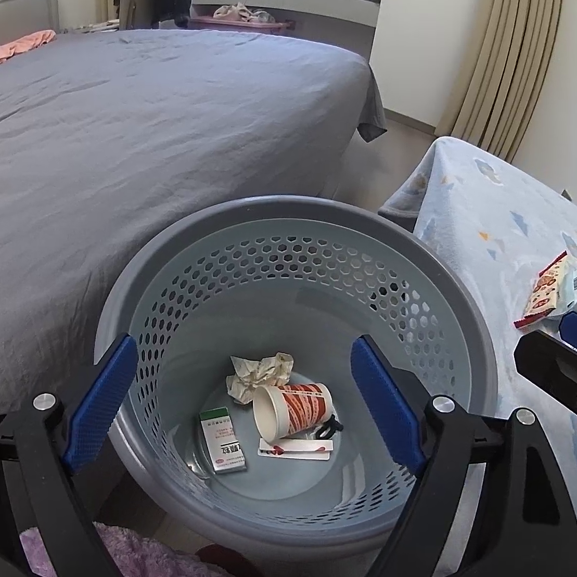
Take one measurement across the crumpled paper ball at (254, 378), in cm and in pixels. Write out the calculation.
True span ≈ 8.0 cm
Opposite edges: (225, 381), (290, 376)
Apparent span = √((290 − 225)² + (381 − 376)²) = 65 px
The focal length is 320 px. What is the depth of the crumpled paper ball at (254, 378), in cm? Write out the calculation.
Distance from the camera = focal length × true span ÷ apparent span = 320 × 8.0 ÷ 65 = 39.4 cm
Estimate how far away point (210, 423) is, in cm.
34.5
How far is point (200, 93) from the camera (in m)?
0.428
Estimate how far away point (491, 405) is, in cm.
13.7
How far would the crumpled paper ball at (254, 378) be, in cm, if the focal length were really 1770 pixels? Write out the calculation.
Distance from the camera = focal length × true span ÷ apparent span = 1770 × 8.0 ÷ 65 = 217.8 cm
